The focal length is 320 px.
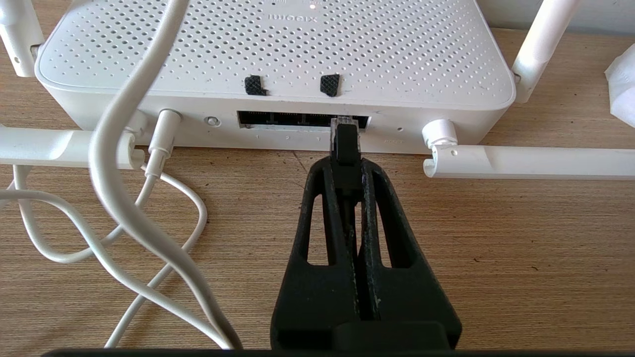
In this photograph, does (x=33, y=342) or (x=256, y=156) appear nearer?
(x=33, y=342)

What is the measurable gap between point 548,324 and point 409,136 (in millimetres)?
94

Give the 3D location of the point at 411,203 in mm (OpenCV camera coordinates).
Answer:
(43, 9, 148)

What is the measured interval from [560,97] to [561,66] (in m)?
0.031

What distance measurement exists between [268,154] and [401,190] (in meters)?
0.065

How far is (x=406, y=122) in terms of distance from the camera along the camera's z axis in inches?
5.48

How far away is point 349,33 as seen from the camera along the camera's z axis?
148mm

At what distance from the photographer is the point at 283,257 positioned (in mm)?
129

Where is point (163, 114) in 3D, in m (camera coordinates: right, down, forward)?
(-0.061, -0.027, 0.127)

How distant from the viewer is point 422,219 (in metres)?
0.143

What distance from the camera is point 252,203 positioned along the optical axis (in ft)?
0.457

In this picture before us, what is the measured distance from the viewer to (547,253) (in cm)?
13.9

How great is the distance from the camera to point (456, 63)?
0.146 metres

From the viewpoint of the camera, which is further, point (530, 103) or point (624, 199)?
point (530, 103)

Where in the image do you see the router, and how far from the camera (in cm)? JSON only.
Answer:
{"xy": [278, 44], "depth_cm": 14.0}

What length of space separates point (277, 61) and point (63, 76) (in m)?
0.081

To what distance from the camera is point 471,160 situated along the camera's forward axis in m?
0.132
